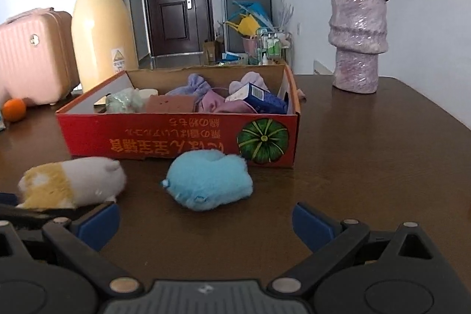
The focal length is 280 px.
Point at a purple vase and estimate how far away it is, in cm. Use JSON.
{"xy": [359, 6], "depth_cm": 44.2}
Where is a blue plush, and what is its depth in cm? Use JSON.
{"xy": [203, 180], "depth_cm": 26.3}
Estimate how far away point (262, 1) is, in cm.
278.4
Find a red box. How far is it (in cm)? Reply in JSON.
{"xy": [264, 140], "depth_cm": 30.8}
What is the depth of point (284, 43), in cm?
196.5
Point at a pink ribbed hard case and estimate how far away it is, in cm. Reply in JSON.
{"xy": [25, 59], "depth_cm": 55.3}
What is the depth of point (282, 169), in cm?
32.4
